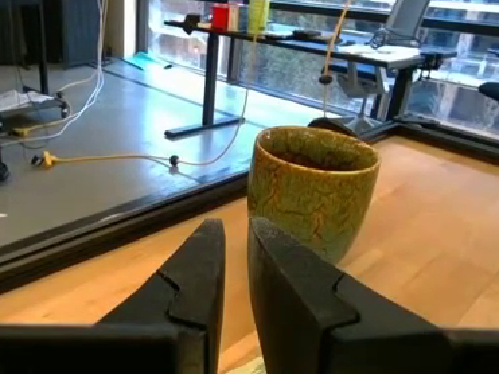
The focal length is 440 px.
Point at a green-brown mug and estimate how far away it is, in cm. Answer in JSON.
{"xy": [307, 152], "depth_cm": 39.2}
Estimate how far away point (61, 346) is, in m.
0.035
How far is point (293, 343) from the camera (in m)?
0.072
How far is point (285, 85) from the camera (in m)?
3.926
